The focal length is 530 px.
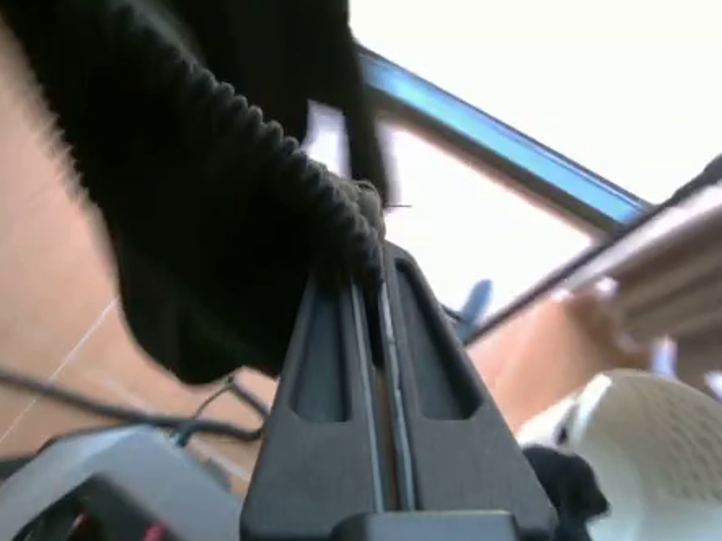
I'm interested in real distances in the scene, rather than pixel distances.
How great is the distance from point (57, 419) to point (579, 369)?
125.6cm

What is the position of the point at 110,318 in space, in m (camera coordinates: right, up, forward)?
(-0.581, -0.111, 1.181)

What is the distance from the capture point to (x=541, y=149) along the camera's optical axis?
149.9 centimetres

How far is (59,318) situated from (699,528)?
54.77 inches

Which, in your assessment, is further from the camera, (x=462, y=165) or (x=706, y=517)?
(x=462, y=165)

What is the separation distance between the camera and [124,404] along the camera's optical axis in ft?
3.710

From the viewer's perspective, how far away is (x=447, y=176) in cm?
148.5

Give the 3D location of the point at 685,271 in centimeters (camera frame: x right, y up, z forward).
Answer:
(67.3, -0.2, 113.8)

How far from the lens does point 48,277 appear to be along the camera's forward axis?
1191 millimetres

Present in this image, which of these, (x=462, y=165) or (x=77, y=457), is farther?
(x=462, y=165)

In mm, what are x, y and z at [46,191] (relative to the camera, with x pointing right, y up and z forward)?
(-785, 198, 1263)

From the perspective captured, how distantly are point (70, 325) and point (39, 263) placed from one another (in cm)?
17.7

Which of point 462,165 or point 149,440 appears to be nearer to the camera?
point 149,440

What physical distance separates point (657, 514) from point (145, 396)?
1.108 m

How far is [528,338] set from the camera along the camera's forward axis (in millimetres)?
1385

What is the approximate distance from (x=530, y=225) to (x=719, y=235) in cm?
50.5

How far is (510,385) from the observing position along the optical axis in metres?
1.343

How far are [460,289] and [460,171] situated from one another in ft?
1.131

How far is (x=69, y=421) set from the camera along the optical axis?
1.097m

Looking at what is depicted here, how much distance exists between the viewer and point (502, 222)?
57.84 inches

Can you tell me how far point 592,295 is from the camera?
1.414 metres
